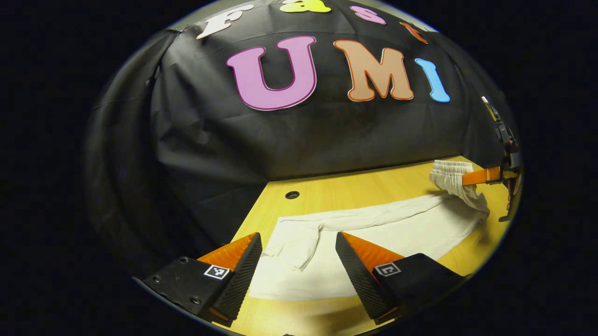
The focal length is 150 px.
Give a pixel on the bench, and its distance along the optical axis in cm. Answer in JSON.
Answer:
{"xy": [355, 186], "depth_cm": 49.1}

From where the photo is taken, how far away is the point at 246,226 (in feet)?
1.271

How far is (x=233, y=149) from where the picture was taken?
1.770 ft

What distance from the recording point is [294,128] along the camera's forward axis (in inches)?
19.23

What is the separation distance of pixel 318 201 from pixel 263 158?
0.926ft

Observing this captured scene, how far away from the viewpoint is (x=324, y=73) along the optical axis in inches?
14.76

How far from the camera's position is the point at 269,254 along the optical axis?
278mm

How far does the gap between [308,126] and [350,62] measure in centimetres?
30.7

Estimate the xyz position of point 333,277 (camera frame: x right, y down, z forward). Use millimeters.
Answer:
(61, 213, 196)

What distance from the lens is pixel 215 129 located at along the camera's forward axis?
483 millimetres

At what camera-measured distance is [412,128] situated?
456 millimetres

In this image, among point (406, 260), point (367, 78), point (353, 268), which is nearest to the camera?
point (406, 260)

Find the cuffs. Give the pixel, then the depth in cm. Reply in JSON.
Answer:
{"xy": [297, 264], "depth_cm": 24.1}

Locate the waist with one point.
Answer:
(451,177)

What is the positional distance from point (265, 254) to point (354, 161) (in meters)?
0.477

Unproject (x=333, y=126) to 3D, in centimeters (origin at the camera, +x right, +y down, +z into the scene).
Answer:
(11.9, -17.3, 48.2)

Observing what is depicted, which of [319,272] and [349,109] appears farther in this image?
[349,109]

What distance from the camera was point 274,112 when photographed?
0.455m

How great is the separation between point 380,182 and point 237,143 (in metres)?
0.552

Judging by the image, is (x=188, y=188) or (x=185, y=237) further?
(x=188, y=188)
